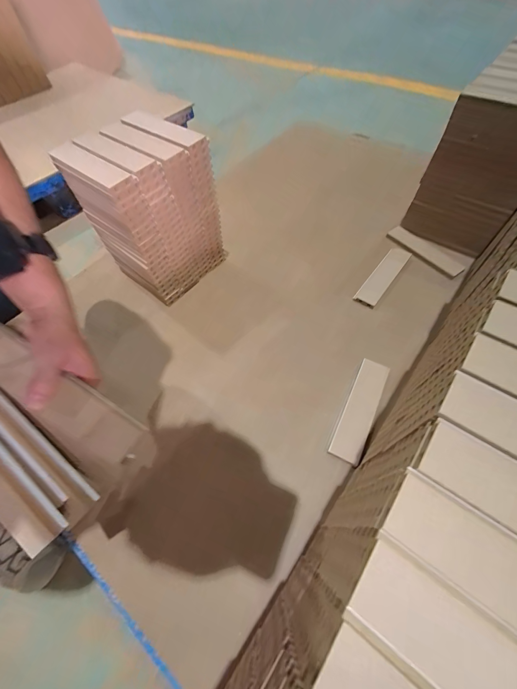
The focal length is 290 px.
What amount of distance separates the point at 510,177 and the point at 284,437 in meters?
0.585

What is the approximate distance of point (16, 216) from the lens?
29.6 centimetres

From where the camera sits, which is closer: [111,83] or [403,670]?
[403,670]

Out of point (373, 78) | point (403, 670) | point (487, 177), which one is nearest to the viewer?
point (487, 177)

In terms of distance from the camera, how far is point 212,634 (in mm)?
343

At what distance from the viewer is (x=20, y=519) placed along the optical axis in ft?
0.858

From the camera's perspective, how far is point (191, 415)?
1.570 ft

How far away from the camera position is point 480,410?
717mm

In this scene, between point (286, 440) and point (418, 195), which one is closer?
point (286, 440)

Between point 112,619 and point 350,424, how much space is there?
516 millimetres

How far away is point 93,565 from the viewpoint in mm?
386

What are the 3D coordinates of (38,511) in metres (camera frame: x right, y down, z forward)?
(-0.196, 0.149, 0.258)

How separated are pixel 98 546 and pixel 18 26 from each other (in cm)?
192.6

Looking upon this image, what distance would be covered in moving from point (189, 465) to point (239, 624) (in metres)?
0.197

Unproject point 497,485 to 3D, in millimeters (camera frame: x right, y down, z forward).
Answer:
(553, 327, 669)

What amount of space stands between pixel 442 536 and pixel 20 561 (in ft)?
2.724

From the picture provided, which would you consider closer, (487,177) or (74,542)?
(74,542)

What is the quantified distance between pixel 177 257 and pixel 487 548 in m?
0.897

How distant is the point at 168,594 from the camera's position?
36.8cm

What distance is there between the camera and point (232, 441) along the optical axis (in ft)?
1.500

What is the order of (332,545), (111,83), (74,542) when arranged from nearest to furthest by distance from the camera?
(332,545), (74,542), (111,83)

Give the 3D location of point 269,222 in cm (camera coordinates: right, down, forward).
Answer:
(3.7, -40.0, 94.4)

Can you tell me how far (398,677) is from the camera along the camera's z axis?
597 mm
